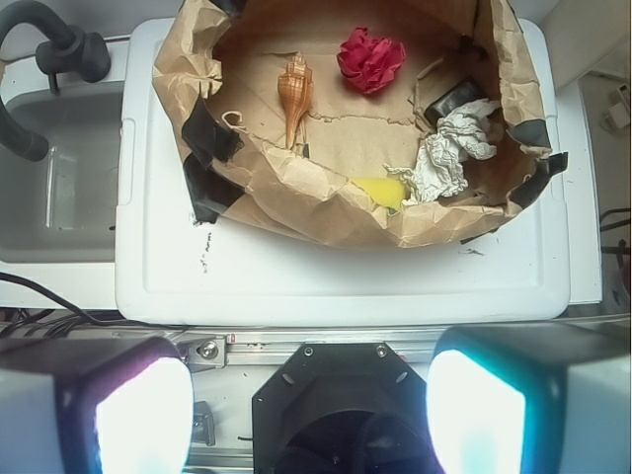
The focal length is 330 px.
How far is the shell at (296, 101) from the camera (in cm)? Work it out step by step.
True size ≈ 2.6 cm
Edges: (281, 103), (310, 100)
Size in the image = √((310 - 281)² + (103 - 100)²) = 29 px
Distance from the camera = focal length · true size / size in the image = 330 · 2.6 / 29 = 29.6 cm
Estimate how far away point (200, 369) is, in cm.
29.6
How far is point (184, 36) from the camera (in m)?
0.207
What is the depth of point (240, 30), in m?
0.298
